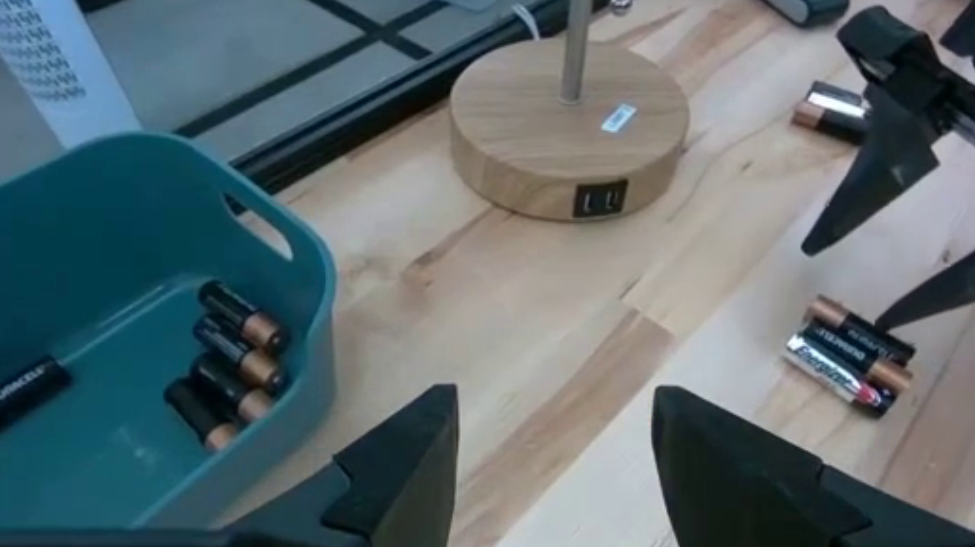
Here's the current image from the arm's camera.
Question: Tell me the along-axis distance from the gripper's tips to the black-and-copper Duracell battery at x=35, y=383. Use a full sentence.
Answer: The black-and-copper Duracell battery at x=35, y=383 lies ahead of the gripper tips, along the gripper axis, by 13.3cm.

Question: Relative to the gripper, how far over to the left or right is the black-and-copper Duracell battery at x=35, y=383? Use a full sentence.
Answer: The sideways correction needed to align the end effector with the black-and-copper Duracell battery at x=35, y=383 is 20.8cm to the left.

